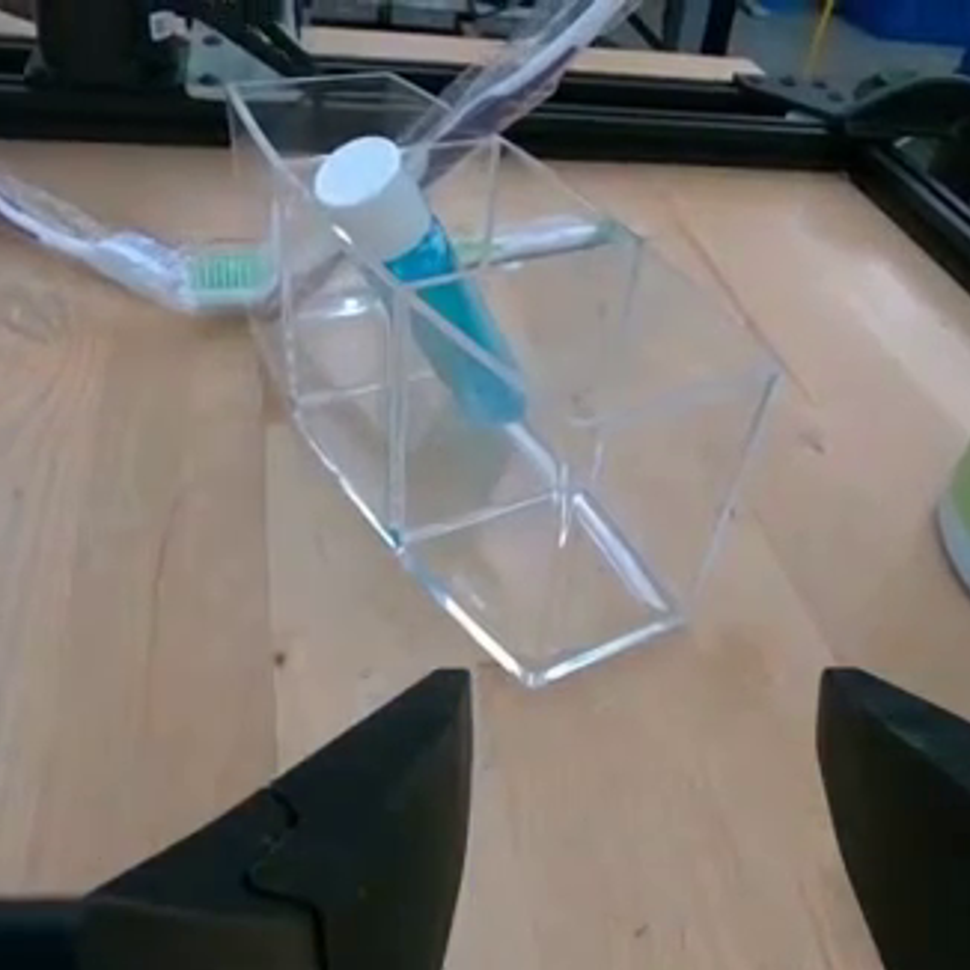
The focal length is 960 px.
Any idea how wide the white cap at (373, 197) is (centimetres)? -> ~2.1 cm
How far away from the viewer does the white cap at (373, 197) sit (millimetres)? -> ~233 mm
